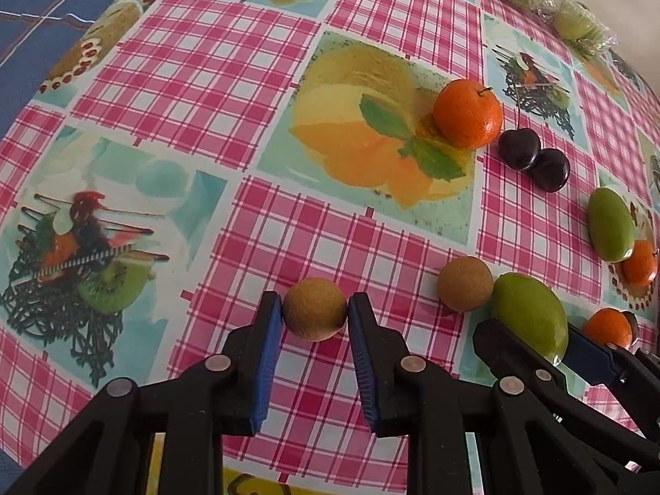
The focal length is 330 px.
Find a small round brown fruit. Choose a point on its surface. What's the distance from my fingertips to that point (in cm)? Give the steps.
Where the fingertips would meet: at (310, 300), depth ≈ 13.1 cm
Small round brown fruit: at (313, 317), depth ≈ 11.4 cm
Forward = object depth - fingertip depth = 11.4 - 13.1 = -1.7 cm
Right of the fingertips ≈ 0.1 cm
Down from the fingertips ≈ 0.2 cm
Distance = sqrt(forward^2 + right^2 + down^2) = sqrt((-1.7)^2 + 0.1^2 + 0.2^2) = 1.7 cm
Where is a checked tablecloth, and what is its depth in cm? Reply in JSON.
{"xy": [209, 73], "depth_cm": 17.2}
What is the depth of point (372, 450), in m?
0.115
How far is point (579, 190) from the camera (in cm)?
18.4
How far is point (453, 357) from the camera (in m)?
0.135
